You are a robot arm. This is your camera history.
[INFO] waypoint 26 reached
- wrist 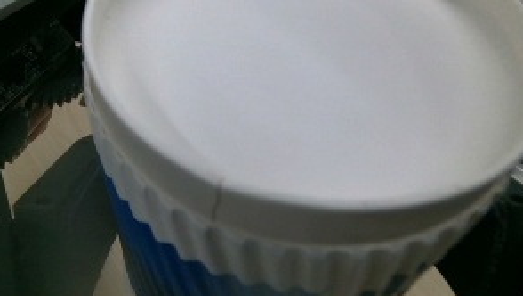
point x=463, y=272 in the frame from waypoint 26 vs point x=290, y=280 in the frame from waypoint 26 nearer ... Point x=290, y=280 in the frame from waypoint 26.
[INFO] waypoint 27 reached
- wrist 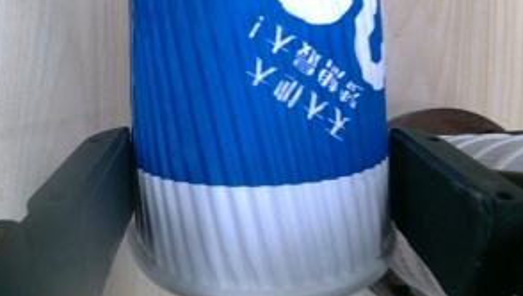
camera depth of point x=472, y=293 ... 3 inches.
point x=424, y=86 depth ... 8 inches.
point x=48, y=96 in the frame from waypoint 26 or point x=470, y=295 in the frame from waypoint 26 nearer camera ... Point x=470, y=295 in the frame from waypoint 26.
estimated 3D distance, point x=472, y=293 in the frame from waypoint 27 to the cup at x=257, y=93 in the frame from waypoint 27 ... 2 inches.
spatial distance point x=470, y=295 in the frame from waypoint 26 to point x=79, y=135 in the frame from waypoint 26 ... 18 inches.
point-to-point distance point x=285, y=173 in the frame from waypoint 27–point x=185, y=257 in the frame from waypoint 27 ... 1 inch.
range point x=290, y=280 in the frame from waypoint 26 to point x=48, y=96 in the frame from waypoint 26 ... 4 inches.
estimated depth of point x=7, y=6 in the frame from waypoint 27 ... 7 inches.
